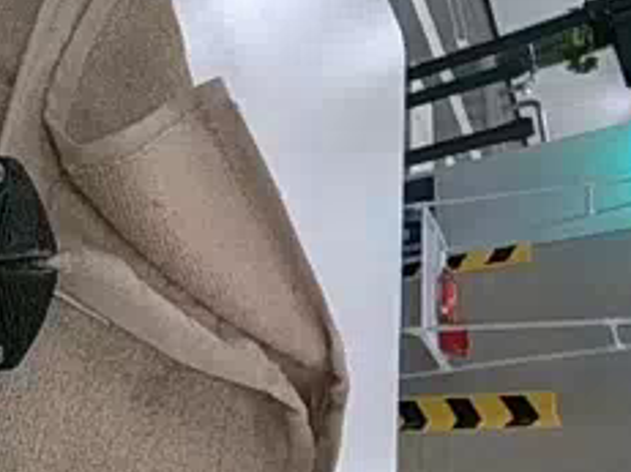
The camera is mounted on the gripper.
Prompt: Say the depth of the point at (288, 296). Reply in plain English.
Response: It's roughly 11.7 in from the lens.

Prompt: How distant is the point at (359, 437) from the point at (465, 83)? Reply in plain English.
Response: Somewhere around 84.4 in.

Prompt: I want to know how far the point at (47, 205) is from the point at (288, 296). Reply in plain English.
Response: I'd say 5.0 in.

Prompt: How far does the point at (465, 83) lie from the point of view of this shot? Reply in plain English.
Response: 94.4 in from the camera.

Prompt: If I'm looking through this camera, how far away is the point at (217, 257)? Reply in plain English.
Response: It's 10.4 in away.

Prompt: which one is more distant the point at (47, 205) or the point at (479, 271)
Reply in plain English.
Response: My answer is the point at (479, 271).

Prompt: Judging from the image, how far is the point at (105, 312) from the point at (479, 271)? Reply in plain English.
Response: About 92.2 in.

